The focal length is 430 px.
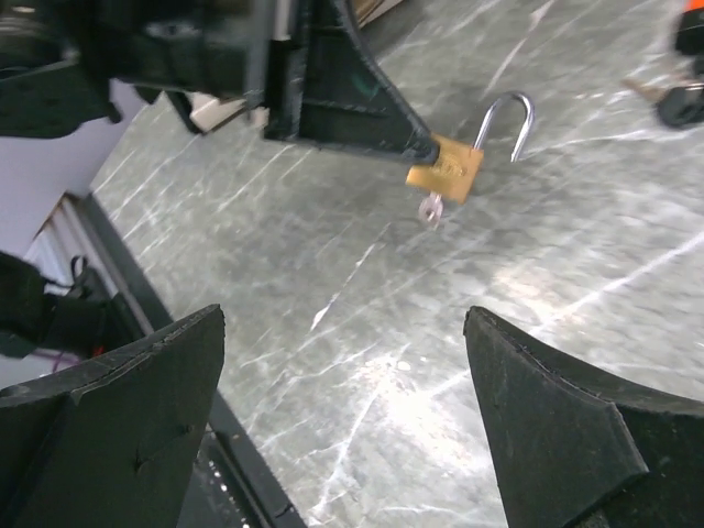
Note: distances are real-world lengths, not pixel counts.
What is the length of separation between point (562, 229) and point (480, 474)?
16.3 cm

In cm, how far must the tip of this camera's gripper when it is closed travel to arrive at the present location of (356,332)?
19.1

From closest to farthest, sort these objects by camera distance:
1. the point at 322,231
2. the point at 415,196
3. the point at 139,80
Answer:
1. the point at 139,80
2. the point at 415,196
3. the point at 322,231

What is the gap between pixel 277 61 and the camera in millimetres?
226

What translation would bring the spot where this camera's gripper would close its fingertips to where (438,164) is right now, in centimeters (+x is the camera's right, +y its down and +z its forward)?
(5.0, -7.3, 9.5)

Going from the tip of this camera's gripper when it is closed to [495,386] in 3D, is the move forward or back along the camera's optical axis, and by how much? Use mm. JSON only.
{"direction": "back", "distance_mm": 32}

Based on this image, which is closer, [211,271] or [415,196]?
[415,196]

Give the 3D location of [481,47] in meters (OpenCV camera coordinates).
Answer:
(0.102, -0.180, 0.361)

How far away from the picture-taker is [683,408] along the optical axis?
0.201ft

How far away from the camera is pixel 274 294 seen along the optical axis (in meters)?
0.393

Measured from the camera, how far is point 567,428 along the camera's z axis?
76mm

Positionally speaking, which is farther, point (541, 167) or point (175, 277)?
point (175, 277)

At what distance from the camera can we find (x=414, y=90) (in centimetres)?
38.3

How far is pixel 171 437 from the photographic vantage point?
0.107m

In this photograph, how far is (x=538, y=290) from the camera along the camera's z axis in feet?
0.908

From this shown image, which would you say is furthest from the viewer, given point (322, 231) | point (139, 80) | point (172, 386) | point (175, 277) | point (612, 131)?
point (175, 277)

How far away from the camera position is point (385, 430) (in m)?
0.300

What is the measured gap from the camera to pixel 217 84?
246 millimetres

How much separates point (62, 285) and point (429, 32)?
0.551 meters

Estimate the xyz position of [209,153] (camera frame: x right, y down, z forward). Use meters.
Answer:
(-0.181, -0.130, 0.517)

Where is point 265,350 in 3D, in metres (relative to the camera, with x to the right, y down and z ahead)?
(-0.083, 0.077, 0.378)

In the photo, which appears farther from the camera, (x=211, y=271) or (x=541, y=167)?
(x=211, y=271)

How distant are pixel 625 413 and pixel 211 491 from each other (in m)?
0.378

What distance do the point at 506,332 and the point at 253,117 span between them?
0.169 meters

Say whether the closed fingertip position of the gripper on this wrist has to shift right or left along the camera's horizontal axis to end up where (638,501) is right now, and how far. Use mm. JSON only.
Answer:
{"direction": "right", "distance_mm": 45}

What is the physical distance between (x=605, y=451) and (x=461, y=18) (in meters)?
0.404

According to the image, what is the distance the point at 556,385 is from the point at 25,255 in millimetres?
843
